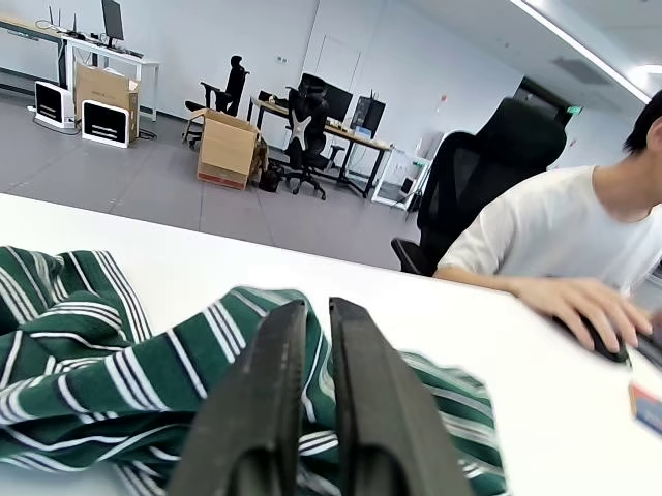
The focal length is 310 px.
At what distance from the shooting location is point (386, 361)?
68 mm

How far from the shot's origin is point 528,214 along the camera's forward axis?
697 mm

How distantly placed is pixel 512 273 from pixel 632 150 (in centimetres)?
35.1

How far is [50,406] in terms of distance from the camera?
0.422ft

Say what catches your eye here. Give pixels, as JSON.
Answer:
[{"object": "T-shirt", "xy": [103, 352]}]

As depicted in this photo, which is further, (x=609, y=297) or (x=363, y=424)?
(x=609, y=297)

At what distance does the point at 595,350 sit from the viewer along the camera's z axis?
0.426 meters

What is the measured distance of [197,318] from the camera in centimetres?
13.6

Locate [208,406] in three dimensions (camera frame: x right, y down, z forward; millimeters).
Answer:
(-23, 27, 61)

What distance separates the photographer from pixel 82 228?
290 mm

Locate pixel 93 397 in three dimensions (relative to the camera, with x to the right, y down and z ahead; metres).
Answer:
(-0.099, 0.054, 0.131)

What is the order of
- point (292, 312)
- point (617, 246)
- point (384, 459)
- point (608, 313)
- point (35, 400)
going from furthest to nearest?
point (617, 246) → point (608, 313) → point (35, 400) → point (292, 312) → point (384, 459)

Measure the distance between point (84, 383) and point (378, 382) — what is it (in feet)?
0.442

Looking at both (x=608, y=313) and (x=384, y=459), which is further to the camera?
(x=608, y=313)

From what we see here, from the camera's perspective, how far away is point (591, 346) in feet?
1.391

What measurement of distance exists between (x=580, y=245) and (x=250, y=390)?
0.835 metres

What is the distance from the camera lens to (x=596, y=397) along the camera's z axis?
34.0 centimetres

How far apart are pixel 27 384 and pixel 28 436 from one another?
0.84 inches
